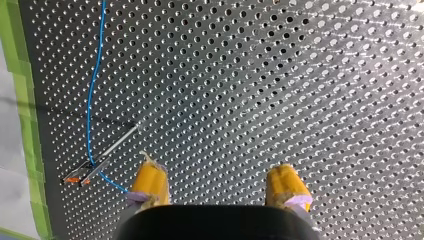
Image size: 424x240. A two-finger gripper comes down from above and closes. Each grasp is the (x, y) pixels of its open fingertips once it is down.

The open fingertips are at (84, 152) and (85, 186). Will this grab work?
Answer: Yes

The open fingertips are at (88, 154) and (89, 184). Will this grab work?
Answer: Yes

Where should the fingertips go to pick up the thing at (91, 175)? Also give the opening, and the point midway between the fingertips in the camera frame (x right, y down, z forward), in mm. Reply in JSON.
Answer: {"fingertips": [[85, 151], [89, 186]], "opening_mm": 57, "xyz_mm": [-165, 54, 398]}

